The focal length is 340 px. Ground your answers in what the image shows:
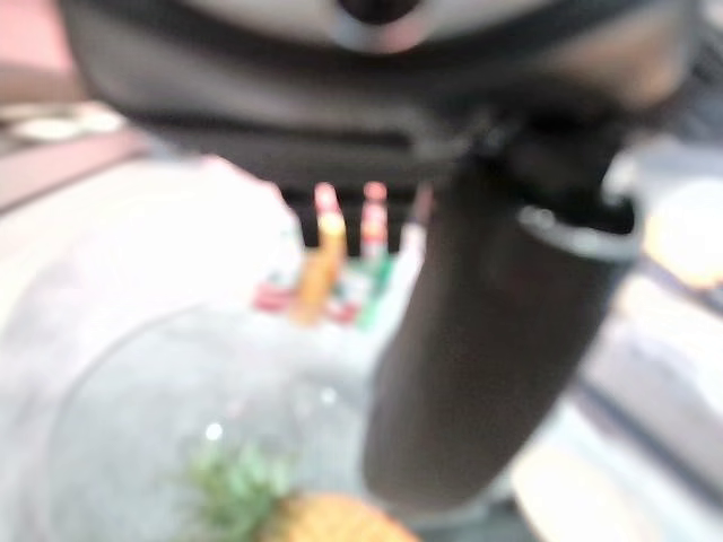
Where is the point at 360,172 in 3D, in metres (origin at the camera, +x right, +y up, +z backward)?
(-0.004, 0.023, -0.071)

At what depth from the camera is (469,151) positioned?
0.07 meters

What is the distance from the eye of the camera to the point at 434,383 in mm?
109

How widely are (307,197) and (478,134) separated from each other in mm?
62

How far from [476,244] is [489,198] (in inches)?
0.40

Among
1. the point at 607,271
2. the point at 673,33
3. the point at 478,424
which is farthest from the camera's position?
the point at 478,424

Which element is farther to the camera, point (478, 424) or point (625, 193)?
point (478, 424)

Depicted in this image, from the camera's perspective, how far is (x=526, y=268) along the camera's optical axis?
70mm

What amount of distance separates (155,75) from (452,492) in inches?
6.33

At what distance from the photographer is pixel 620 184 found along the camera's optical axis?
7.4 cm

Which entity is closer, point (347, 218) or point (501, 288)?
point (501, 288)

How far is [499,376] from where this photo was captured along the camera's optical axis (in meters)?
0.09

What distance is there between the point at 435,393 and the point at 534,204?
0.222 feet

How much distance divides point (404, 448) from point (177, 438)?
35.0 centimetres

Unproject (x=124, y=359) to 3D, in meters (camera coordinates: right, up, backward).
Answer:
(-0.330, -0.098, -0.446)

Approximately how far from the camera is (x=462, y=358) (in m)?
0.10

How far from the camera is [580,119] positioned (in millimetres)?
59

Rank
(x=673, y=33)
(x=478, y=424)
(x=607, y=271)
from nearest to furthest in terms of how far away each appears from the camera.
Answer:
(x=673, y=33)
(x=607, y=271)
(x=478, y=424)

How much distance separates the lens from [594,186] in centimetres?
6.9

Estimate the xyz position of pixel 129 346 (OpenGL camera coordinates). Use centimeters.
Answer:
(-33.9, -8.4, -46.7)

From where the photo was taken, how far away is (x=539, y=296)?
0.07m

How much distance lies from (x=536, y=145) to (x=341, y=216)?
86 mm

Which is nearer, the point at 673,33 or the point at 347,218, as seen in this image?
the point at 673,33
